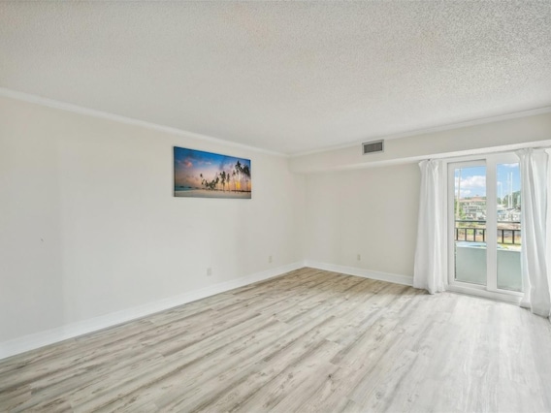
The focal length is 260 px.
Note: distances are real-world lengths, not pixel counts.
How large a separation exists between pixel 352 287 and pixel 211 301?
2.33 metres

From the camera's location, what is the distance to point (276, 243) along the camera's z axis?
208 inches

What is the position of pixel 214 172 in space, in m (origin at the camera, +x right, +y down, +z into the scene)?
(-0.98, -0.56, 4.20)

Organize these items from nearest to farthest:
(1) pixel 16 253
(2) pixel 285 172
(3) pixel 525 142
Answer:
(1) pixel 16 253
(3) pixel 525 142
(2) pixel 285 172

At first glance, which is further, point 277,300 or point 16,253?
point 277,300

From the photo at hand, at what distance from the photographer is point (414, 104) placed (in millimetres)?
2776

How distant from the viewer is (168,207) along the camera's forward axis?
3641 mm

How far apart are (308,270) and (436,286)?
7.69 ft

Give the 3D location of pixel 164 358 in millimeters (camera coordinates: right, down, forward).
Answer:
(-1041, 1427, 2438)

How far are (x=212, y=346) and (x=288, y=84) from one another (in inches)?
104

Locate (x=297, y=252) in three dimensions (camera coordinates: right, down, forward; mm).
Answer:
(492, 1034, 5766)

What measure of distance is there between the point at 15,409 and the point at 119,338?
0.96 m

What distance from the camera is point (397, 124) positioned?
3495 mm

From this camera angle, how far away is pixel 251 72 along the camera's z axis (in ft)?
6.93

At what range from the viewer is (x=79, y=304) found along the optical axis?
2.88 meters

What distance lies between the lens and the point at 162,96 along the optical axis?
2.60 m

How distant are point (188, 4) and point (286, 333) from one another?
2.97 meters

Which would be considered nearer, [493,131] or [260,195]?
[493,131]

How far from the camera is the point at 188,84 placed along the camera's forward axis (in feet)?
7.69

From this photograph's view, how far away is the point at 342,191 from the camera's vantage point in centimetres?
536

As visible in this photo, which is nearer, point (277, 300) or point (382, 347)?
point (382, 347)

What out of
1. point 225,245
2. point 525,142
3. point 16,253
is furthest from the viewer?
point 225,245

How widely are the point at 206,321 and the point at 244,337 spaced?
657 millimetres
